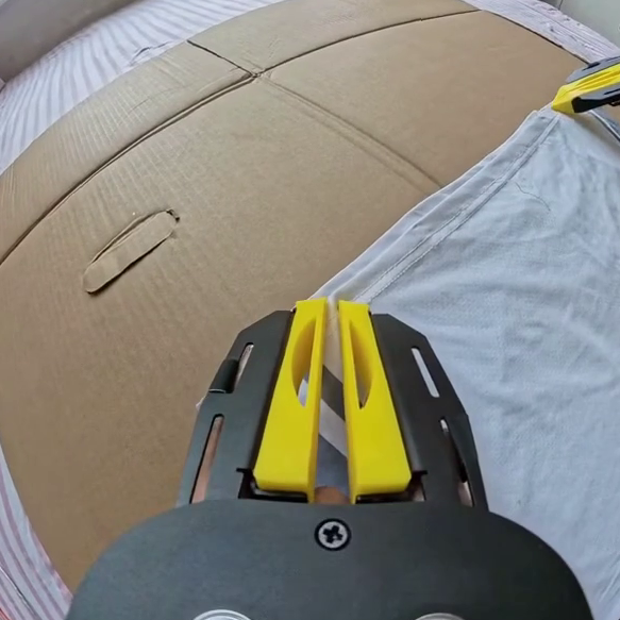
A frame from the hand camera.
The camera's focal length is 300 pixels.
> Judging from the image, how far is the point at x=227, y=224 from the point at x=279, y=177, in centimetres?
Approximately 7.7 centimetres.
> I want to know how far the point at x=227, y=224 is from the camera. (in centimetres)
Depth: 28.1 centimetres.
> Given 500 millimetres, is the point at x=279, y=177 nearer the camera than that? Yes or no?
Yes.
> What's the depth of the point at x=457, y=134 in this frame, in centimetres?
Looks like 30.3 centimetres.
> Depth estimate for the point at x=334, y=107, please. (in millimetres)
Maybe 334 millimetres.
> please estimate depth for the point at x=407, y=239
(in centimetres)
It's roughly 24.4 centimetres from the lens.
